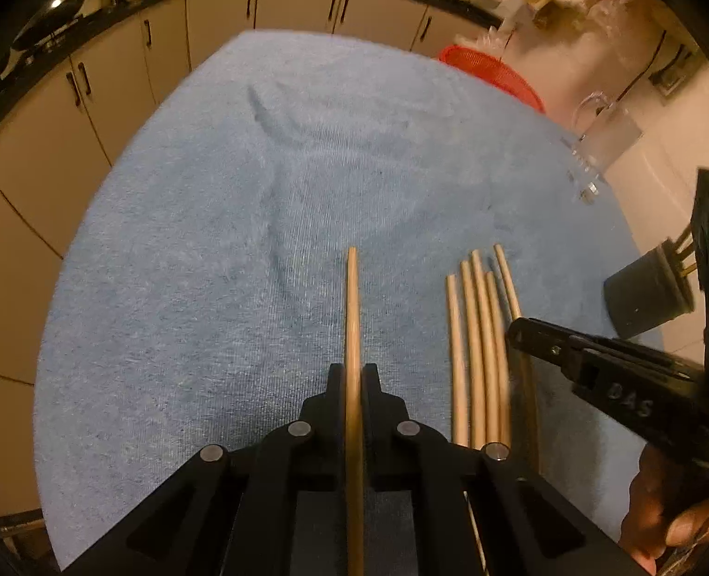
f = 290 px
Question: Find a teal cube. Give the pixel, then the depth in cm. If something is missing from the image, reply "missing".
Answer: missing

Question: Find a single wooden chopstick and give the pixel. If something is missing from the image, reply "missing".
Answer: (x=353, y=310)

